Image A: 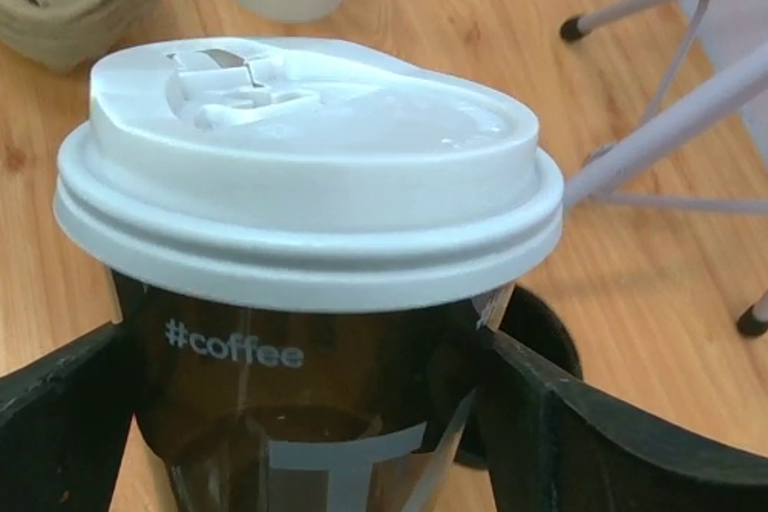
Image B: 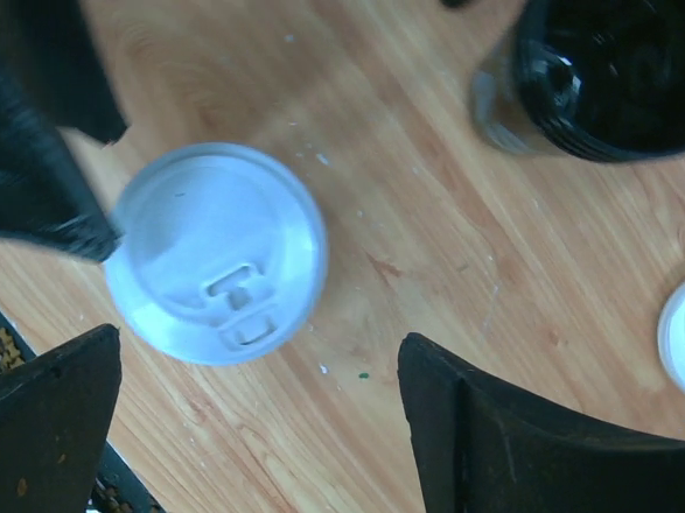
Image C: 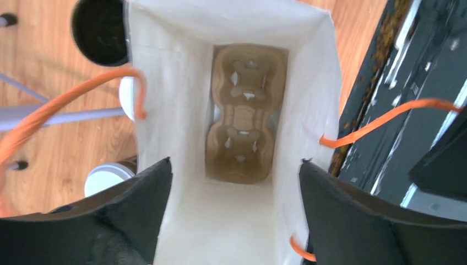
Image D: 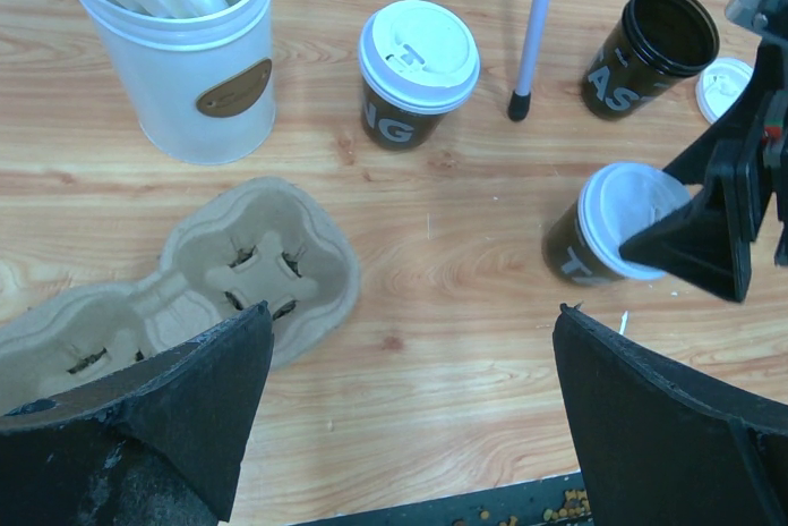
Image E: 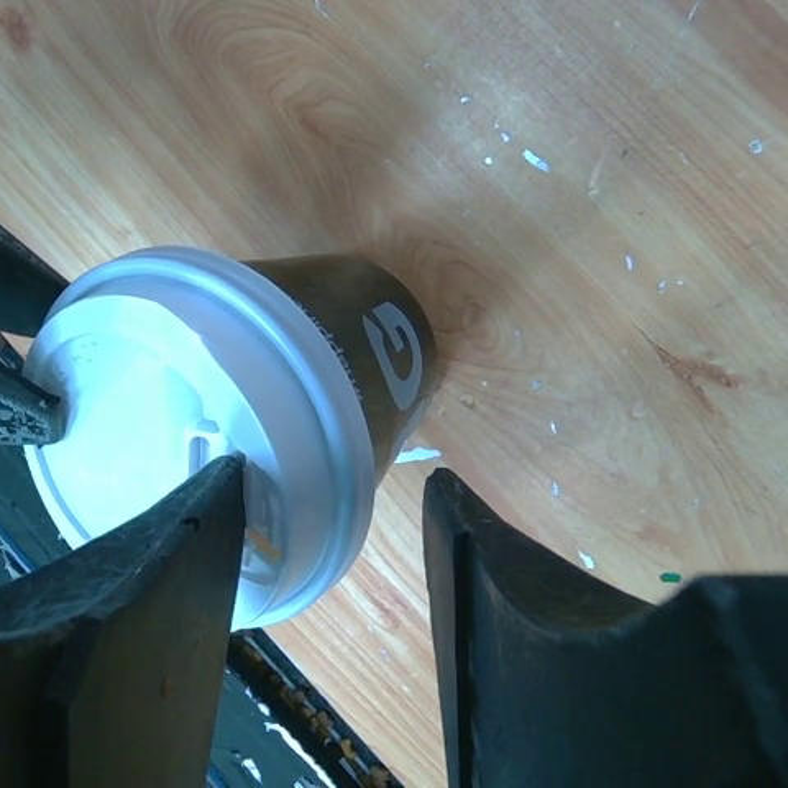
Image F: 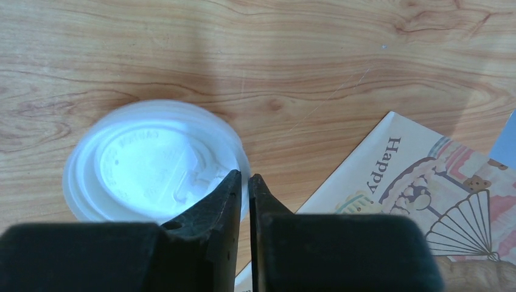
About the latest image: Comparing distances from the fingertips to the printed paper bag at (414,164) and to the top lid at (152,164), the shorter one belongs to the top lid.
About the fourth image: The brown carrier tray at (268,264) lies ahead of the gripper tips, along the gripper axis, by 12.7 centimeters.
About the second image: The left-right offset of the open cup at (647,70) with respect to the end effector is 17.5 centimeters right.
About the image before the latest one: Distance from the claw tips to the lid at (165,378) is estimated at 4.0 centimeters.
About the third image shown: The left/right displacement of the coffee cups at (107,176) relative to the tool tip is 19.2 centimeters left.
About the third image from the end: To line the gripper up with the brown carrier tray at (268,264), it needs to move 10.1 centimeters left.
